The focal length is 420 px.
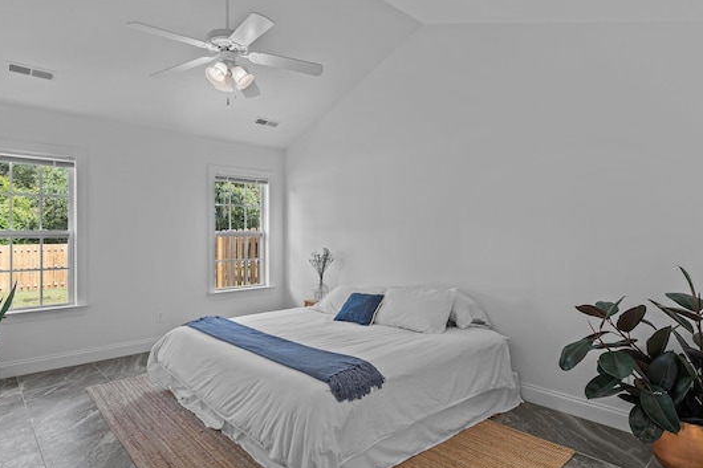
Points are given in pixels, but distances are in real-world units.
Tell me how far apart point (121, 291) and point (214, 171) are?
5.77 ft

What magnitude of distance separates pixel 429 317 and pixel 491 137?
1.63m

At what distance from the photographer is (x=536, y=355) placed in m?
3.37

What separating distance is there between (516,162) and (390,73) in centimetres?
168

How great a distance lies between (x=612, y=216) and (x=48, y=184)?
500cm

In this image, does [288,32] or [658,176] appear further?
[288,32]

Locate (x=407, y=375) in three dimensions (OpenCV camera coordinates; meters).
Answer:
(0.34, 0.86, 2.55)

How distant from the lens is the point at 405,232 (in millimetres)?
4289

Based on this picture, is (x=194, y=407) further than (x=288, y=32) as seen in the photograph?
No

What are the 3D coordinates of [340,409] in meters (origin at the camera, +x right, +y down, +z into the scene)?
(-0.06, 0.89, 2.13)

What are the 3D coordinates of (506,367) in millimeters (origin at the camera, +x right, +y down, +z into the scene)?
(1187, 1033, 3275)

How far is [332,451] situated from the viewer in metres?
2.01

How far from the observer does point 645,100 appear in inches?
113

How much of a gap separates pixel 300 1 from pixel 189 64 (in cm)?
124

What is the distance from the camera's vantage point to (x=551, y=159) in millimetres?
3307

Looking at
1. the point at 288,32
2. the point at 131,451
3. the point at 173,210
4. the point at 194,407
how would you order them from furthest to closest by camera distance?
the point at 173,210, the point at 288,32, the point at 194,407, the point at 131,451

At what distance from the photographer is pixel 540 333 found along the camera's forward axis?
132 inches

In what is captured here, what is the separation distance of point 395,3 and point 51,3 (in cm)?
258

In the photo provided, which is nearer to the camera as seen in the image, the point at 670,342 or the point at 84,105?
the point at 670,342

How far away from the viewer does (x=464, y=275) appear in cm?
382

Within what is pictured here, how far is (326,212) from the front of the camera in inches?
204

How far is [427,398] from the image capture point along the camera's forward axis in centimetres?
264

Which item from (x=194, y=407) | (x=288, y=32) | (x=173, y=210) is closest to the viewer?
(x=194, y=407)
